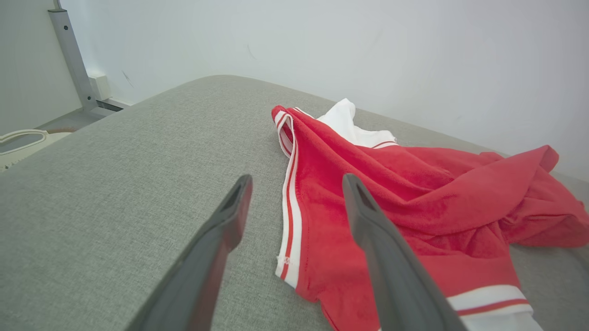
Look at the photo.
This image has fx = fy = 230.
pixel column 341, row 279 depth estimate: 15.7 cm
pixel column 223, row 90 observed depth: 39.6 cm
depth reading for pixel column 105, row 144: 24.6 cm
pixel column 59, row 183 to pixel column 336, row 253 straight line: 26.2 cm
d(pixel column 341, row 279, pixel column 117, row 270): 16.3 cm
more distant: pixel column 285, row 145 or pixel column 336, row 253: Pixel column 285, row 145
